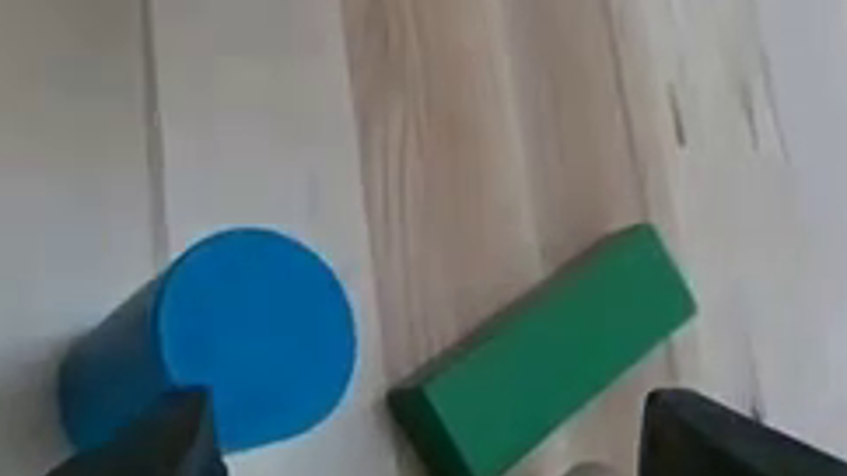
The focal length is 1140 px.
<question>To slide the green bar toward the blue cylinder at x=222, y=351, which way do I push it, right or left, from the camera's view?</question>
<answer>left</answer>
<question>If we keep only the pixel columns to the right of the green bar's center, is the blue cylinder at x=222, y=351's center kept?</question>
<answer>no</answer>
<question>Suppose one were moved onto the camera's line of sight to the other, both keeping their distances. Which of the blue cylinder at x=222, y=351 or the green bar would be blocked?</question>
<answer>the green bar</answer>
